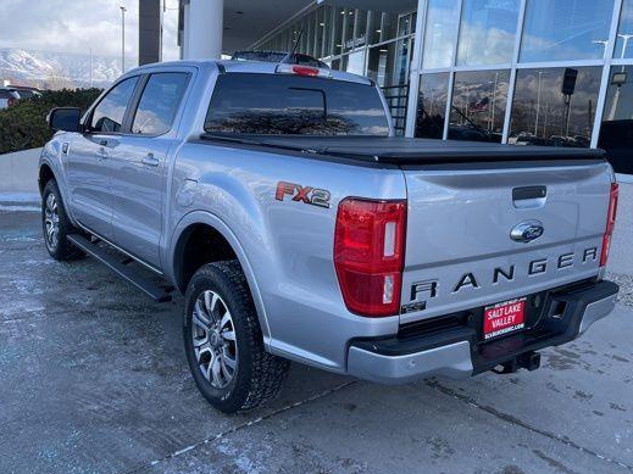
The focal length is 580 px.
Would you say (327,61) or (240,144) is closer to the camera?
(240,144)

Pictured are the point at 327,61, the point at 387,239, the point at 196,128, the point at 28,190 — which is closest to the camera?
the point at 387,239

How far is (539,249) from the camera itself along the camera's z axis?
2857 mm

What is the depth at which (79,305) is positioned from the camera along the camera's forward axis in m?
4.80

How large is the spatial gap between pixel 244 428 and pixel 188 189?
1348mm

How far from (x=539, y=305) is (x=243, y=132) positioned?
207 centimetres

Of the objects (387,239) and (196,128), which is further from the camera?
(196,128)

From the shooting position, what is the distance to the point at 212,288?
3153 mm

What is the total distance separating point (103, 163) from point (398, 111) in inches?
320

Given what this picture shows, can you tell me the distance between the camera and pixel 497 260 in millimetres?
2684

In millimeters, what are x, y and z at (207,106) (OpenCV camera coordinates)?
(-672, -810, 3621)

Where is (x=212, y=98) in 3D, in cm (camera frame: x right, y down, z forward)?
(-65, -87, 364)

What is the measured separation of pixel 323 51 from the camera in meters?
19.9

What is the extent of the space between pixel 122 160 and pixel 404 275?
2626 millimetres

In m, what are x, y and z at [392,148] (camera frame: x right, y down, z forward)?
(0.40, -0.47, 3.03)

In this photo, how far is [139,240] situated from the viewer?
13.3ft

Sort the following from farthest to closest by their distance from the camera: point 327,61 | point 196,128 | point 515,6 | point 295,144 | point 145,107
point 327,61 → point 515,6 → point 145,107 → point 196,128 → point 295,144

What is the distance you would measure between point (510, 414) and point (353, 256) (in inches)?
66.5

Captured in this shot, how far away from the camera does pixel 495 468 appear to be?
9.29ft

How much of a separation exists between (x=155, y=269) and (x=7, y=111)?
9.54 meters

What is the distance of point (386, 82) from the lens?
13.9 m

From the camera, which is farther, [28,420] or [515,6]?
[515,6]

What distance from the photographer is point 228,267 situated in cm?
310
